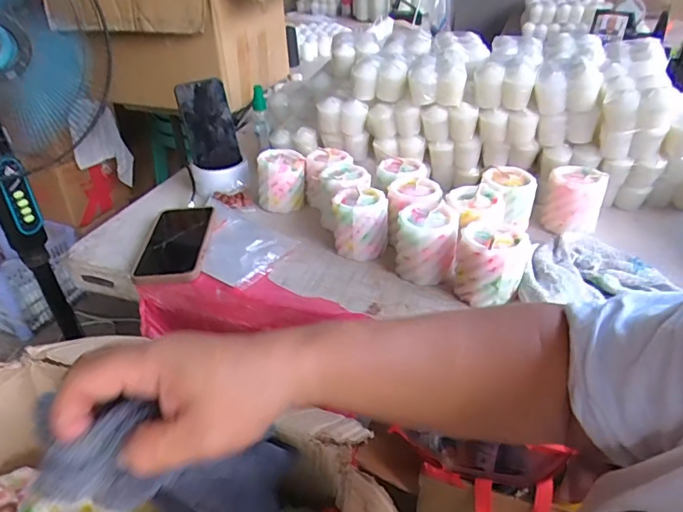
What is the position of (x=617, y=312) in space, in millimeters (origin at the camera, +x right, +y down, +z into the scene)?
(164, 34, 295)

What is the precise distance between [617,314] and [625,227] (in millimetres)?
495

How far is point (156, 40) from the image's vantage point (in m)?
1.042

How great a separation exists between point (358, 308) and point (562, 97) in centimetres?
37.6

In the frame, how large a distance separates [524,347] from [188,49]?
0.981 meters

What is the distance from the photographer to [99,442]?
0.242 meters

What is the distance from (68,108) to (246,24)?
2.542 feet

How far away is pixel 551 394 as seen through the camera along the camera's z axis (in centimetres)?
30.1

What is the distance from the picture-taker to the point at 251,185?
2.606 ft

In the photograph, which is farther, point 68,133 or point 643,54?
point 68,133

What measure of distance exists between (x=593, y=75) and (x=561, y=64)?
0.058 meters

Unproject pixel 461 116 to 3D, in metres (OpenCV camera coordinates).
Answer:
(0.164, -0.190, 0.676)

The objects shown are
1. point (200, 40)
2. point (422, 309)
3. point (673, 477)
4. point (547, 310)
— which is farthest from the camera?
point (200, 40)

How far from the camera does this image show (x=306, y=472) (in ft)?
1.331

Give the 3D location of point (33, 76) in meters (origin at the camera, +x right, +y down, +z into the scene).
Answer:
(-0.889, -0.517, 1.432)

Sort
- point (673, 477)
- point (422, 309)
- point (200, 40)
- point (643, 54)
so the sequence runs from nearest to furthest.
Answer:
point (673, 477), point (422, 309), point (643, 54), point (200, 40)

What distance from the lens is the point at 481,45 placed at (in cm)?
73.2

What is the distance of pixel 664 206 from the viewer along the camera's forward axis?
70.5 centimetres

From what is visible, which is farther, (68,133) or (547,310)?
(68,133)

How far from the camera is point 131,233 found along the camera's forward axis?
0.692 m

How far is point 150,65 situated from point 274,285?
0.785 m

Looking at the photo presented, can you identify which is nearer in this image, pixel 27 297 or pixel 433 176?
pixel 433 176

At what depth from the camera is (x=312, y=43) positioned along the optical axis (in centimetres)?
154.4
